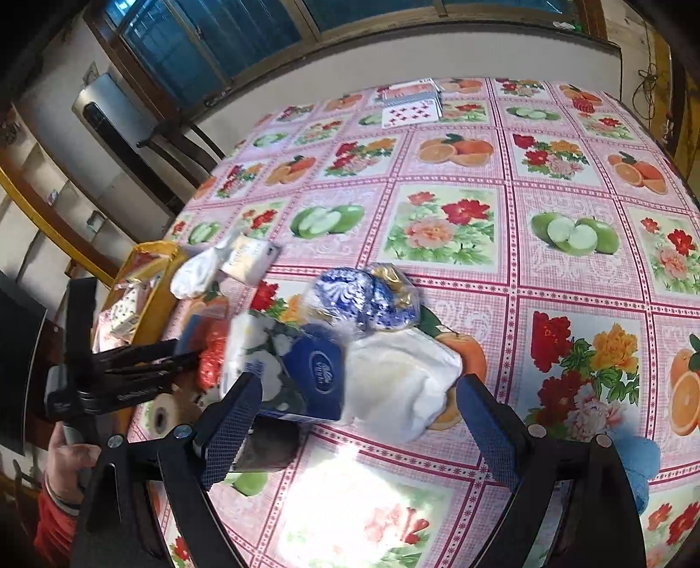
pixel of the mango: mango not visible
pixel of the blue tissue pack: column 306, row 372
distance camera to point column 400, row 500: 5.1 in
